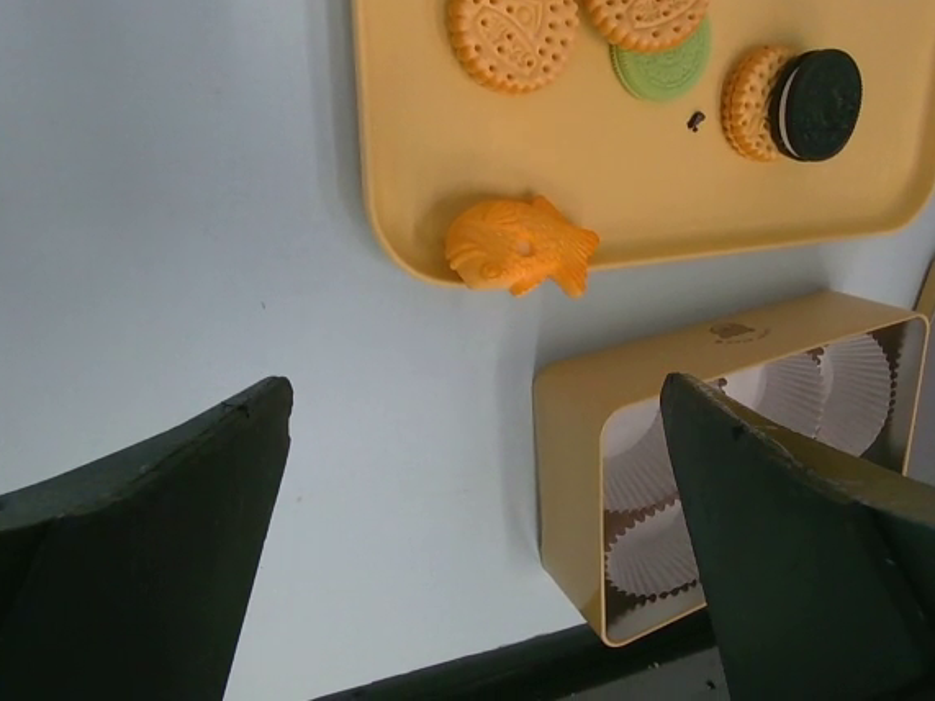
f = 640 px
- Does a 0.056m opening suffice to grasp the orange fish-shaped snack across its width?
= Yes.
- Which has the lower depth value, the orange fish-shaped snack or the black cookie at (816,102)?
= orange fish-shaped snack
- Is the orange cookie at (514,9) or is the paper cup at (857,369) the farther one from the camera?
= paper cup
